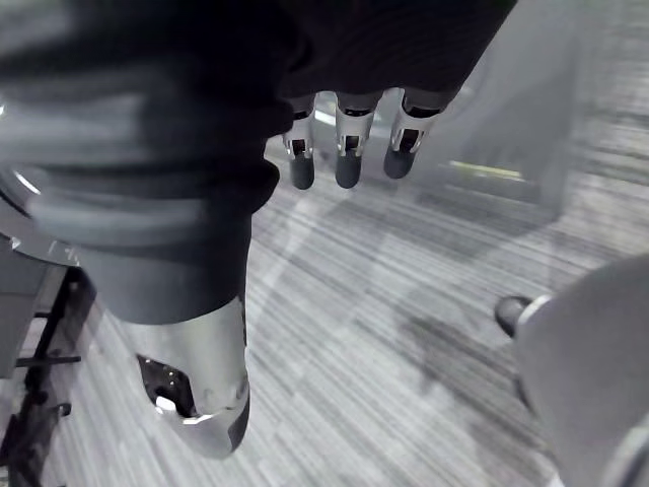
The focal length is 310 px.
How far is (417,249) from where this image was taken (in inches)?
24.05

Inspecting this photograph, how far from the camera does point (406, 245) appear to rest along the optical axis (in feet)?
2.053

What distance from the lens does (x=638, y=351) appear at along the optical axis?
0.125 m

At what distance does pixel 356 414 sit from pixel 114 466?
0.984 meters

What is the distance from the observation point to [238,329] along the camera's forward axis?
0.215 feet

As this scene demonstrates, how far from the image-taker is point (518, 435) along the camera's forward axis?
46.5cm

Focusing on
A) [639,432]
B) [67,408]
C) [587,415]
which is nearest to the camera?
[639,432]

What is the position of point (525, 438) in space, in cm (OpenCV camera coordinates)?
(31.7, 27.4, 45.9)

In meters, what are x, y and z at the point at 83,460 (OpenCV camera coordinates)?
(-0.899, 0.794, 1.186)

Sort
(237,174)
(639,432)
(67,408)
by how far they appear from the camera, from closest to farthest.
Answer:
(237,174)
(639,432)
(67,408)

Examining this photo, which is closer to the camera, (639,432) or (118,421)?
(639,432)

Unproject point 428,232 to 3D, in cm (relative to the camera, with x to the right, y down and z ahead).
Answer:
(22.4, -4.6, 60.5)

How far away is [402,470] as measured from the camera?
548mm

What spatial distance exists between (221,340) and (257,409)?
0.791m

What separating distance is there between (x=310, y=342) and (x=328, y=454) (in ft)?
0.733

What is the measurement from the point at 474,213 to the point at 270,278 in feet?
1.647

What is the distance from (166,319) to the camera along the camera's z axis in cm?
5.4

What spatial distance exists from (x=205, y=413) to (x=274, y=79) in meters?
0.080

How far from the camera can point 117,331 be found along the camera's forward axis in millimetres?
1228

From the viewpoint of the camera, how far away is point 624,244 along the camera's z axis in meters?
0.436

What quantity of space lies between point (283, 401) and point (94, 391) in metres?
0.985

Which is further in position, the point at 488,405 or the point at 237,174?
the point at 488,405

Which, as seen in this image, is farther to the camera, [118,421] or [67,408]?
[67,408]
